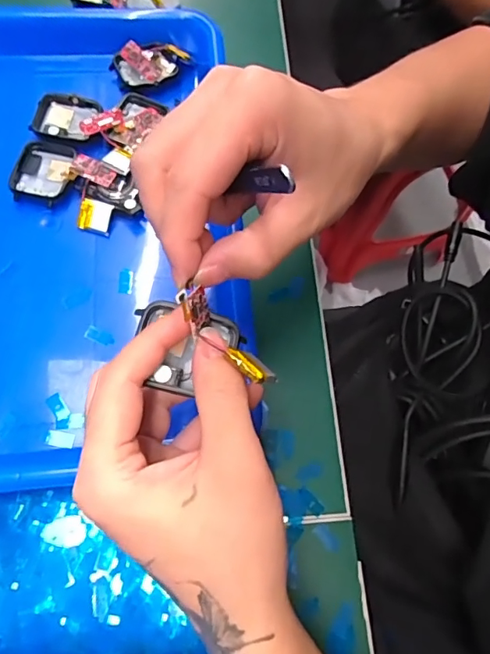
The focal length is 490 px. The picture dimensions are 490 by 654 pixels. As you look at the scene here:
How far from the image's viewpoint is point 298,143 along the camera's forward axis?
7.62 inches

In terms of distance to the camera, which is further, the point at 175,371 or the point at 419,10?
the point at 419,10

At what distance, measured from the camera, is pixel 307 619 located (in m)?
0.263

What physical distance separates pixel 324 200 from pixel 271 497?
0.124 meters

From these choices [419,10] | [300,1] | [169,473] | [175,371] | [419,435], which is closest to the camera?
[169,473]

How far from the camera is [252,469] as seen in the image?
182mm

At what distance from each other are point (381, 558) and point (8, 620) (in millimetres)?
280

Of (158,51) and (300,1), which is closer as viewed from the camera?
(158,51)

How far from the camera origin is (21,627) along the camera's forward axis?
246mm

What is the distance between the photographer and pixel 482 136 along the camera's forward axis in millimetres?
323

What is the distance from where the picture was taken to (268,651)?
17.7cm

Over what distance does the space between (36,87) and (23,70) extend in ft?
0.046

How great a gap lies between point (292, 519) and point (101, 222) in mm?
219

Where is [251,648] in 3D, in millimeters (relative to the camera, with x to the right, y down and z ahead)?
(2, 117, 177)

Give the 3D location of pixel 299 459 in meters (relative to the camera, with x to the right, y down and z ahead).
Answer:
(0.033, 0.079, 0.292)

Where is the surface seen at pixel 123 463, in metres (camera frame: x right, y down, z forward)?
(-0.044, 0.050, 0.178)

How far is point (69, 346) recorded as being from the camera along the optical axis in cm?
29.2

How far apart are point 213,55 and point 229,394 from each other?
0.952 feet

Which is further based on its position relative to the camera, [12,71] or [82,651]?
[12,71]

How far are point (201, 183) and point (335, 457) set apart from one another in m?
0.187

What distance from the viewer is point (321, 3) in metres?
0.676

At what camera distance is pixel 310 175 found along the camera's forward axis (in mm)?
203

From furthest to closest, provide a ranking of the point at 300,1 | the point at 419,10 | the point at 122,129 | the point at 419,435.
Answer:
the point at 300,1
the point at 419,10
the point at 419,435
the point at 122,129
